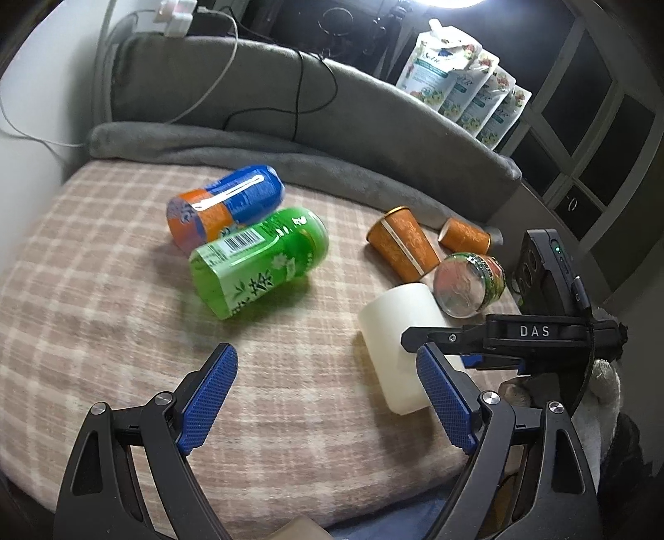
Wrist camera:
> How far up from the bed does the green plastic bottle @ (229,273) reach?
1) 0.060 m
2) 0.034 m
1)
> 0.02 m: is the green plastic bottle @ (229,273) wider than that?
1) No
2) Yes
2)
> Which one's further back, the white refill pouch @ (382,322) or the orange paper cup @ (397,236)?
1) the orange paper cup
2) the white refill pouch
1)
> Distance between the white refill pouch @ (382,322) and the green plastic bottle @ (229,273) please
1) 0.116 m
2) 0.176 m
1)
